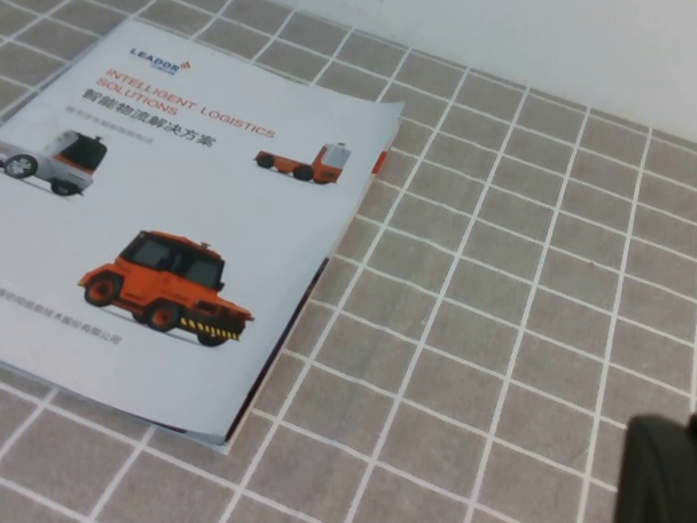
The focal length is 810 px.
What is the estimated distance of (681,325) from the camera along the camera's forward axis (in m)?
0.484

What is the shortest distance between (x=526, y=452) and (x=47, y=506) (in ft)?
0.716

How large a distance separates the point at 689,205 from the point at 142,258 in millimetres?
376

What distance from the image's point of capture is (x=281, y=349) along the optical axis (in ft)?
1.339

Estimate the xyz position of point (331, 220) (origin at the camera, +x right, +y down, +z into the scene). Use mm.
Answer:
(-10, -25, 482)

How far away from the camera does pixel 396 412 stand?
39.7 centimetres

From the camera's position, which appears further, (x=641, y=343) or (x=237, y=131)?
(x=237, y=131)

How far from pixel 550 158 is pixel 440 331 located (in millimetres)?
198

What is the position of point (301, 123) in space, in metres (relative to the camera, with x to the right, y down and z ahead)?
(-0.031, -0.092, 0.540)

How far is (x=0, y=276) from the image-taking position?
40.3 cm

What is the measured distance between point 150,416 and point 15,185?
0.539 ft

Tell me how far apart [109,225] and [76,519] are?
0.546 ft

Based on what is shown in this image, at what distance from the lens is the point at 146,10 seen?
592mm

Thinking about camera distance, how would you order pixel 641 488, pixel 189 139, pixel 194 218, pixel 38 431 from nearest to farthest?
pixel 641 488 < pixel 38 431 < pixel 194 218 < pixel 189 139

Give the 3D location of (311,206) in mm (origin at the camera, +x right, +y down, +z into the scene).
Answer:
(-22, -33, 486)

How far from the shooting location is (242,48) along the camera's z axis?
0.586m

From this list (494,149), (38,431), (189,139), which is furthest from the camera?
(494,149)

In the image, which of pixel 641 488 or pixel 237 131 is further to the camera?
pixel 237 131

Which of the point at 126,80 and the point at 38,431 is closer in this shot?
the point at 38,431

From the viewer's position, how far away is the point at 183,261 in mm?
434

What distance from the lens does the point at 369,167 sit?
52.4cm

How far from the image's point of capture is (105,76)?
0.528m

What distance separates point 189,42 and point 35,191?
0.605 ft
